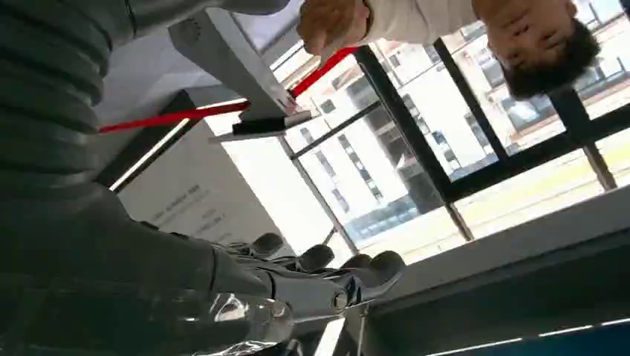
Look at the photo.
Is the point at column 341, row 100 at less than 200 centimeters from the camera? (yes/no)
No.

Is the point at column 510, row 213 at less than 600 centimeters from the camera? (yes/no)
Yes.

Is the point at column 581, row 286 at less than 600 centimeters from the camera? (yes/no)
Yes.

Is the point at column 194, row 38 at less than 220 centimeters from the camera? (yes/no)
Yes.

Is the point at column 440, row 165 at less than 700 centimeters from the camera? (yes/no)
Yes.

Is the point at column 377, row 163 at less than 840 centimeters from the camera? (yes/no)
Yes.

